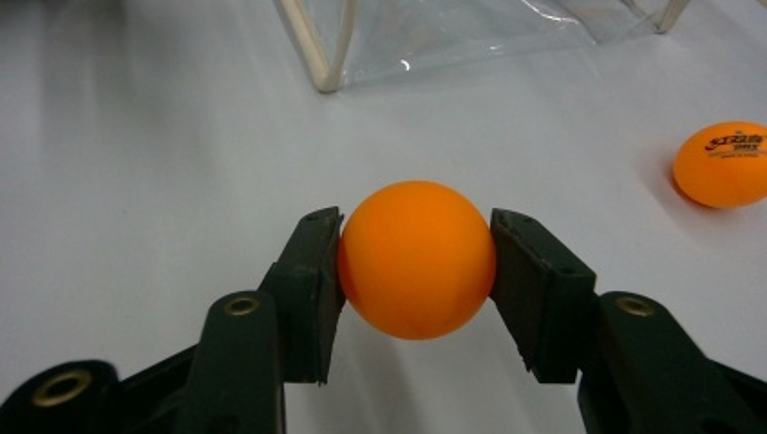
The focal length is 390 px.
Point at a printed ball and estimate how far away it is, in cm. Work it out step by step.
Position in the image: (724, 165)
Edges: (717, 123), (717, 208)
Span in the image = 208 − 123 = 85 px
True span ≈ 3.9 cm
Distance from the camera = focal length × true span / span in the image = 390 × 3.9 / 85 = 17.9 cm
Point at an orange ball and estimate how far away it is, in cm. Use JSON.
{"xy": [416, 259], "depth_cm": 7.4}
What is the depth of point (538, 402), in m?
0.140
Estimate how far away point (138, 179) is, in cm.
16.6
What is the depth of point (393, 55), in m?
0.222
